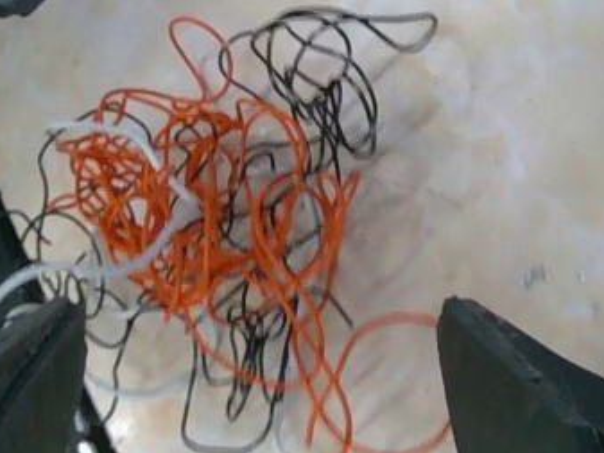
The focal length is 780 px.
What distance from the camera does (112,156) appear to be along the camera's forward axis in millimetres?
264

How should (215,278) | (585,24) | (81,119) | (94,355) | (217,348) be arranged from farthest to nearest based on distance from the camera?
1. (81,119)
2. (94,355)
3. (217,348)
4. (215,278)
5. (585,24)

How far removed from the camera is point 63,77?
1.149 feet

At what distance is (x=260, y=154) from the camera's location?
27.6cm

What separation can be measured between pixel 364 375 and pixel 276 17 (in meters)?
0.14

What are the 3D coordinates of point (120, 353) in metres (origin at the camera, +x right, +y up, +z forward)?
(-0.072, -0.050, 0.307)

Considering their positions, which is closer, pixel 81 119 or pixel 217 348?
pixel 217 348

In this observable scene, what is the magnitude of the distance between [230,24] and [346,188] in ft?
0.30

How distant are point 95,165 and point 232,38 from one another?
79mm

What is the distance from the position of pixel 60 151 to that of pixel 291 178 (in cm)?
12.9

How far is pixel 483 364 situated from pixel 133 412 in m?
0.20

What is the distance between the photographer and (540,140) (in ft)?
0.78

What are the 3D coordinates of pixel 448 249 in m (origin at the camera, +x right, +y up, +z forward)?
(0.046, -0.007, 0.246)

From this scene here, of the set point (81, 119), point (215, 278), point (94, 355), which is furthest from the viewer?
point (81, 119)

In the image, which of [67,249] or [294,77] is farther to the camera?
[67,249]

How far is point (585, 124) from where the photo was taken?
0.23 meters

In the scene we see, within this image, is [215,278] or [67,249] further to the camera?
[67,249]

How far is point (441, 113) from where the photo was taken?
0.837ft

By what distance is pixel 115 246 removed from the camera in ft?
0.87

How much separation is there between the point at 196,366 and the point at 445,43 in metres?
0.14

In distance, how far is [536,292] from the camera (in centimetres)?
23.1

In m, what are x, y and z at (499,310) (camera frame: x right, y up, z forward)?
(0.059, -0.025, 0.236)

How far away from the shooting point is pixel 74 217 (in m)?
0.33
